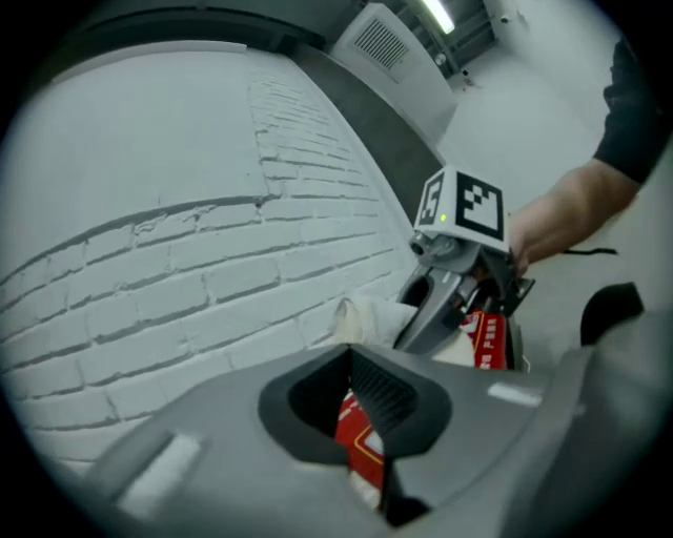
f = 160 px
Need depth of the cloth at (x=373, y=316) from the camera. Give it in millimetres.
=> 125
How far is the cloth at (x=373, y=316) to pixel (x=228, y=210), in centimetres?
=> 30.7
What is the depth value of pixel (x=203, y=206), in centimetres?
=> 22.2
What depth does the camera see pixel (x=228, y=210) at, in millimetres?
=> 250
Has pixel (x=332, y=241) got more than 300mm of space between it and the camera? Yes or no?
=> Yes.
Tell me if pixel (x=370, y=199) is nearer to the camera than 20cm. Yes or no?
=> No.
